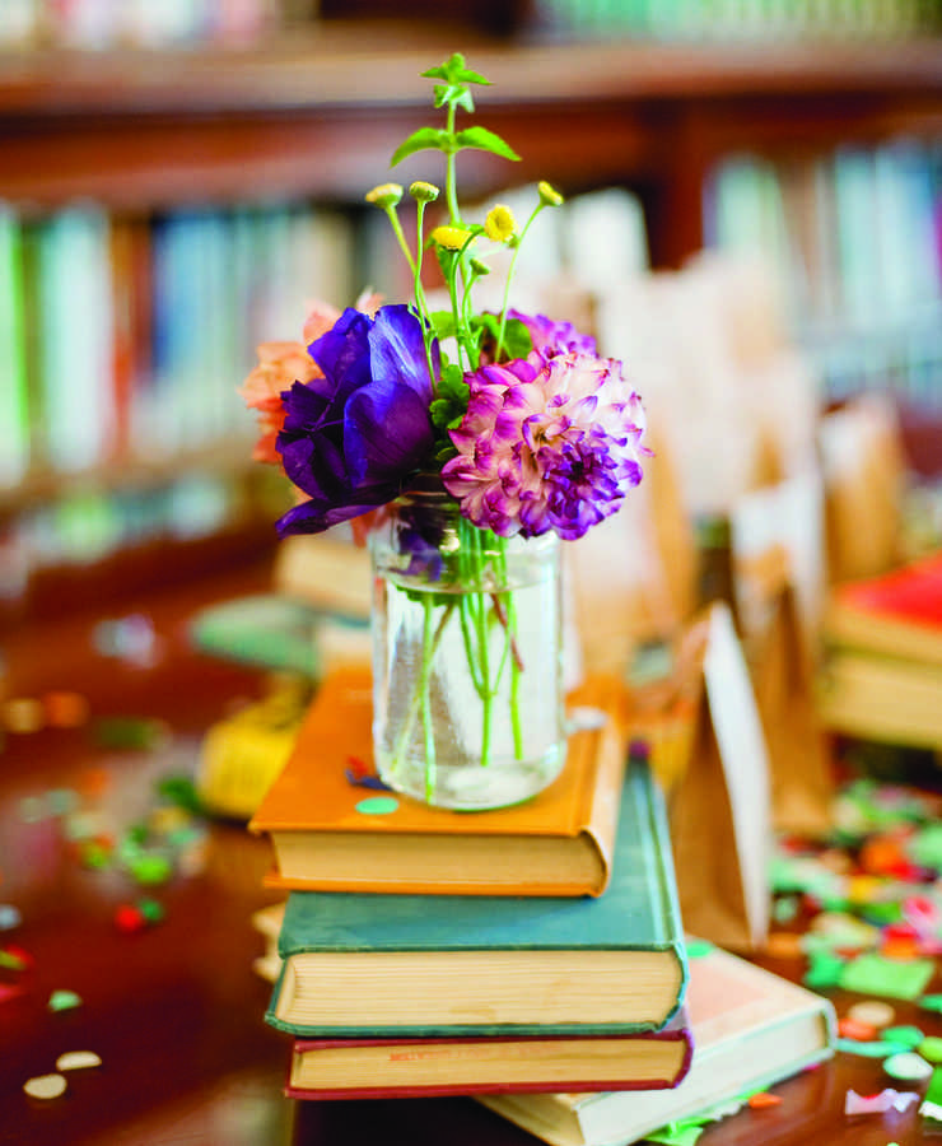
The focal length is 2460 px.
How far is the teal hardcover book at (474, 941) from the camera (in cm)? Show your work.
Edges: (286, 904), (679, 896)
Physical size ≈ 14.9 cm
Apparent size = √((679 − 286)² + (904 − 896)²) = 393 px
Depth = focal length × physical size ÷ apparent size = 2460 × 14.9 ÷ 393 = 93.3 cm
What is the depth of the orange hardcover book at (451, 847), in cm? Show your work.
Edges: (258, 807), (617, 821)
Physical size ≈ 14.0 cm
Apparent size = √((617 − 258)² + (821 − 807)²) = 359 px
Depth = focal length × physical size ÷ apparent size = 2460 × 14.0 ÷ 359 = 95.9 cm
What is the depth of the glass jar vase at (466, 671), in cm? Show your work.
Edges: (444, 492), (450, 809)
Physical size ≈ 12.4 cm
Apparent size = √((450 − 444)² + (809 − 492)²) = 317 px
Depth = focal length × physical size ÷ apparent size = 2460 × 12.4 ÷ 317 = 96.2 cm
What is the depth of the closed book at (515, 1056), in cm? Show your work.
Edges: (289, 1079), (691, 1048)
Physical size ≈ 15.3 cm
Apparent size = √((691 − 289)² + (1079 − 1048)²) = 403 px
Depth = focal length × physical size ÷ apparent size = 2460 × 15.3 ÷ 403 = 93.4 cm
